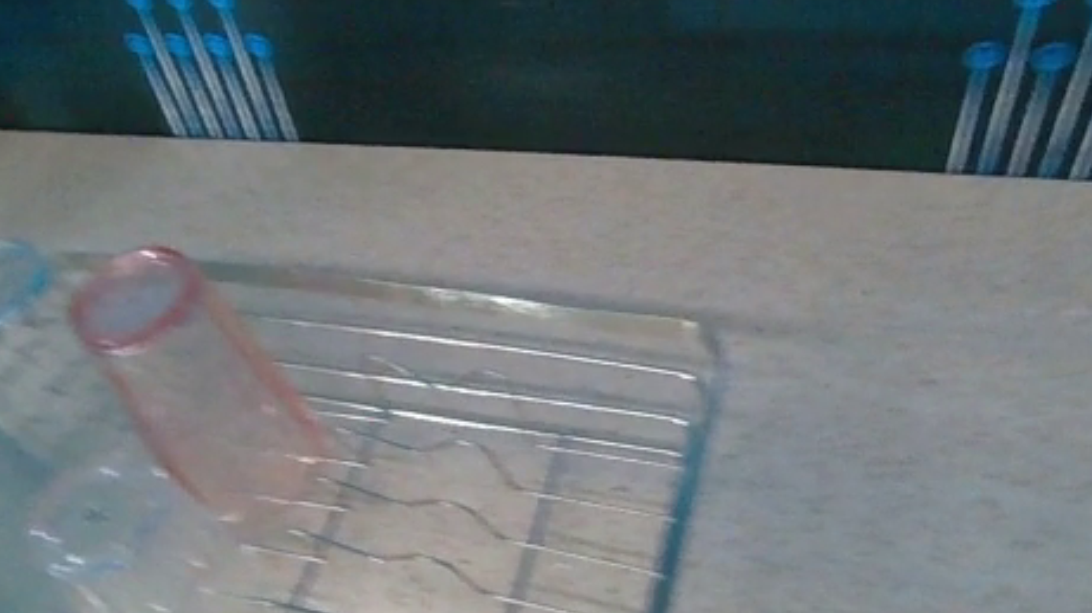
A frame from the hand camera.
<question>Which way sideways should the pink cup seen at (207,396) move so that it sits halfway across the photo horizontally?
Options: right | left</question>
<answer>right</answer>
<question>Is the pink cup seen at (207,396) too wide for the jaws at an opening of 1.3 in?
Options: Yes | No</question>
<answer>Yes</answer>
